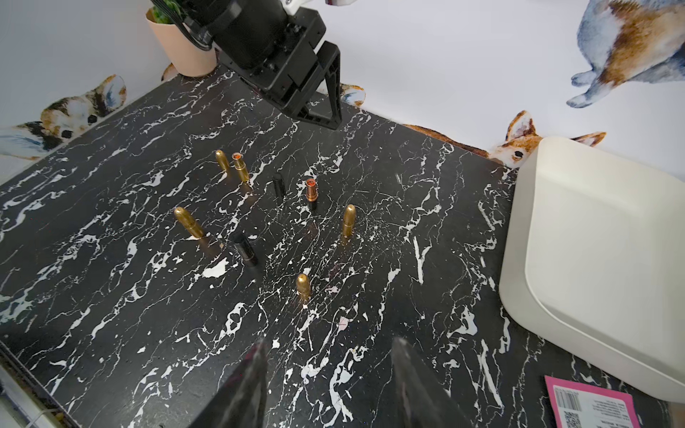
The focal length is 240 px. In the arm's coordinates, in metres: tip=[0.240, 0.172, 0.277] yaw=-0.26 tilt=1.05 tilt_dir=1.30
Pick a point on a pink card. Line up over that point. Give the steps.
Pink card: at (588, 406)
Spot straight below the gripper: (327, 377)
Offset right in the image ≈ 0.339 m
Offset up in the image ≈ -0.027 m
Image right, in the arm's axes = (cos(yaw), sin(yaw)) = (cos(-0.26), sin(-0.26)) = (0.966, -0.257)
Image up, in the arm's axes = (-sin(yaw), cos(yaw)) = (0.257, 0.966)
Move = offset right * image right + offset up * image up = 0.339 * (0.966, -0.257) + (-0.027) * (0.257, 0.966) = (0.321, -0.113) m
New position = tip + move = (0.240, 0.172) + (0.321, -0.113) = (0.561, 0.059) m
Length of the move = sqrt(0.321^2 + (-0.113)^2) = 0.340 m
Lined up to begin with (within 0.02 m)? 0.340 >= 0.02, so no
